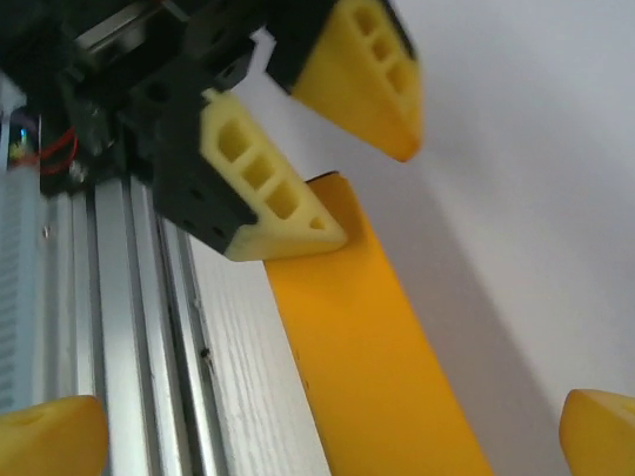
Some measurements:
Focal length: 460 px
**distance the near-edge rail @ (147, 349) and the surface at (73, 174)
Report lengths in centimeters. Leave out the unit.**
15.9

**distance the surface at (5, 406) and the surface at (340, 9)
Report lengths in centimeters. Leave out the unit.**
29.9

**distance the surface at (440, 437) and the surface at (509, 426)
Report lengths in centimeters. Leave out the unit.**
11.1

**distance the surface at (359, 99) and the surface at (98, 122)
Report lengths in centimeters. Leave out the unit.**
9.2

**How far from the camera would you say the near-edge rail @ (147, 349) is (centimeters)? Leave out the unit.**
28.1

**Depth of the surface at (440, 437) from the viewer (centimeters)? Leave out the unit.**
12.7

